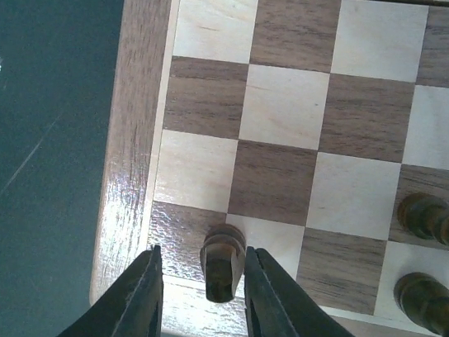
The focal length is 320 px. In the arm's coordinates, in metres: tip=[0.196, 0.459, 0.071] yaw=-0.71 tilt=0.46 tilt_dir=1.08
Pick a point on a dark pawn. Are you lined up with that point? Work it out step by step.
Dark pawn: at (425, 215)
Going straight down, the gripper lands at: (204, 260)
Offset right in the image ≈ 0.074 m
Offset up in the image ≈ 0.012 m
Image right, in the arm's axes = (cos(yaw), sin(yaw)) = (cos(-0.71), sin(-0.71)) = (0.758, -0.652)
Image up, in the arm's axes = (-sin(yaw), cos(yaw)) = (0.652, 0.758)
Move = offset right · image right + offset up · image up = 0.074 · (0.758, -0.652) + 0.012 · (0.652, 0.758) = (0.064, -0.039) m
Goal = tip + move = (0.196, 0.459) + (0.064, -0.039) = (0.260, 0.420) m
Length of the move = √(0.064² + (-0.039)²) = 0.075 m
Lined up (within 0.02 m)? 0.075 ≥ 0.02, so no
